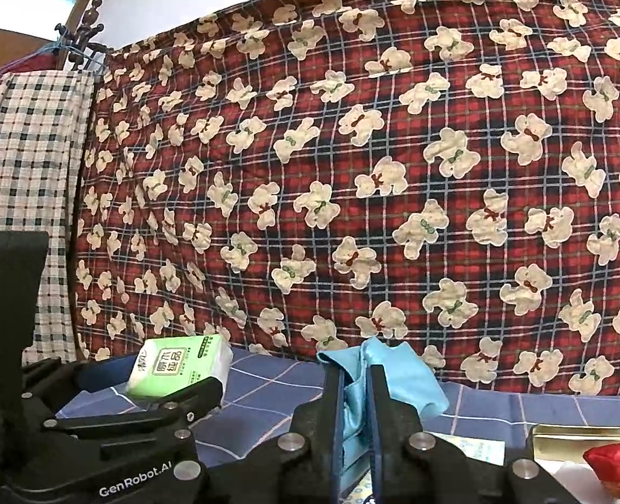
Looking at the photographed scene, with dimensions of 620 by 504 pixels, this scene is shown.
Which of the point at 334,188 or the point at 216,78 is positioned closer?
the point at 334,188

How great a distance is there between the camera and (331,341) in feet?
1.688

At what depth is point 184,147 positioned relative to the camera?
2.089 feet

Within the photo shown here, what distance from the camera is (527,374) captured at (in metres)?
0.393

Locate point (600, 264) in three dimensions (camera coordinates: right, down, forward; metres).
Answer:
(0.400, 0.005, 0.339)

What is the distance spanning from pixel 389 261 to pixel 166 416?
38.3 cm

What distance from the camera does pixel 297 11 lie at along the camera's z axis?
0.548 meters

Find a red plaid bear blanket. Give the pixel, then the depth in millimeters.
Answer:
[429, 184], 431 millimeters

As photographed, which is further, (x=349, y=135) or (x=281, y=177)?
(x=281, y=177)

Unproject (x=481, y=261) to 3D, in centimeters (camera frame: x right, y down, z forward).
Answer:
(22.9, 0.8, 41.0)

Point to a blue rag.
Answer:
(391, 384)

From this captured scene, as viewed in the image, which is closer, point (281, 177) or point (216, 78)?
point (281, 177)

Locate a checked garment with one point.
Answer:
(29, 157)

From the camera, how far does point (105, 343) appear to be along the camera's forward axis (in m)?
0.799

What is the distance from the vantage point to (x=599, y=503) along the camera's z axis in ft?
0.365

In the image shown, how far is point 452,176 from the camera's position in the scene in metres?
0.417

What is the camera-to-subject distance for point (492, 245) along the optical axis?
1.322 feet

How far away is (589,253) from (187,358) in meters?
0.487

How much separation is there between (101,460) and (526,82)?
56.8cm

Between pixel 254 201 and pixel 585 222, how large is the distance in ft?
1.673
